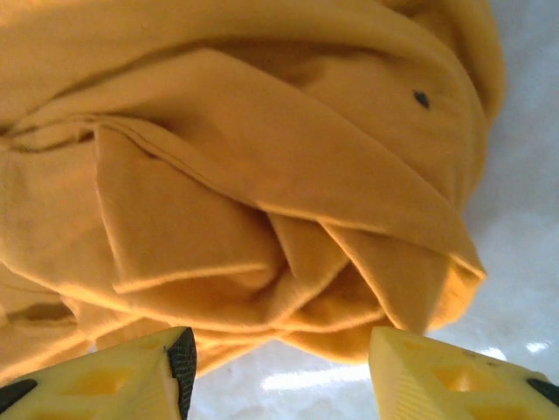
[request] Say whether the spot at (x=548, y=148) sits closer to the lens than the spot at (x=468, y=408) does. Answer in JSON.
[reply] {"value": false}
[request] Could you work out the distance between the spot at (x=104, y=381) and the spot at (x=548, y=148), in cm? Answer in JSON.
[reply] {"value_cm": 14.7}
[request] Tell me if the spot at (x=155, y=186) is beyond 27 cm from the camera. Answer in JSON.
[reply] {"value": false}
[request] depth from camera for the spot at (x=433, y=182)
Measure in cm. Answer in JSON.
[reply] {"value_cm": 10.2}
[request] The spot at (x=80, y=96) is how far from the camera, in cm? Answer in JSON.
[reply] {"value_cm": 13.6}
[request] Looking at this photo, would you say the spot at (x=77, y=38) is nearer to the camera than the spot at (x=104, y=381)? Answer in JSON.
[reply] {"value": false}
[request] Taking depth into account, what's the distance between the spot at (x=80, y=96) and the spot at (x=433, y=182), in cm? Answer in JSON.
[reply] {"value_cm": 13.5}
